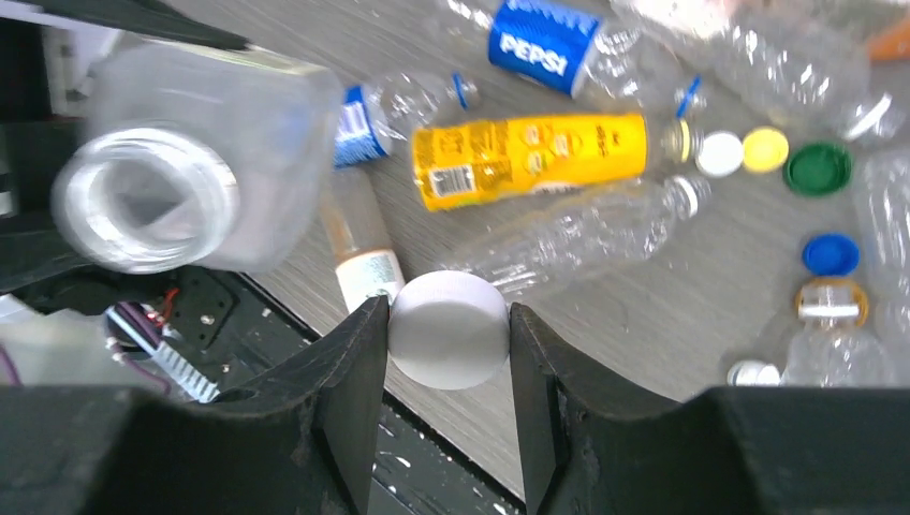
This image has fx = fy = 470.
**Question:** Is the yellow bottle at pixel 484,160 small enough across to fit a 0.02 m opening? Answer in JSON.
**Answer:** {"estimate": false}

**Question:** Please tell me how long the yellow bottle at pixel 484,160 is. Answer in metres. Answer in JSON.
**Answer:** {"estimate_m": 0.215}

**Question:** How far is the blue cap at pixel 832,251 from where the picture was taken, in metres? Answer in JSON.
**Answer:** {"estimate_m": 0.325}

**Question:** depth of the white cap at pixel 450,311
Answer in metres. Answer in JSON.
**Answer:** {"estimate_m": 0.141}

